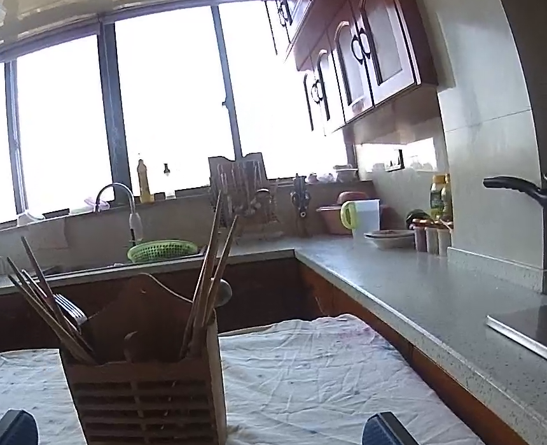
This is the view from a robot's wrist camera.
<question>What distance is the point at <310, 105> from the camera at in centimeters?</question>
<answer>Somewhere near 199cm.</answer>
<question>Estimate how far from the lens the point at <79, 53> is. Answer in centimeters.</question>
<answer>205cm or so.</answer>
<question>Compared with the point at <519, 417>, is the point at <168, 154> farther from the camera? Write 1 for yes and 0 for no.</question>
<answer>1</answer>
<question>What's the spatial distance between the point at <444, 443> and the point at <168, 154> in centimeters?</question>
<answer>About 205cm, straight-line.</answer>
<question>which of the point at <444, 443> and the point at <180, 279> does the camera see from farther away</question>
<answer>The point at <180, 279> is the farther one.</answer>
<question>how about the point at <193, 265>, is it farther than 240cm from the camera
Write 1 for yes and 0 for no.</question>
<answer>0</answer>
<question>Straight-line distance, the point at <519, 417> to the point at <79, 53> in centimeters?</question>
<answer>approx 256cm</answer>
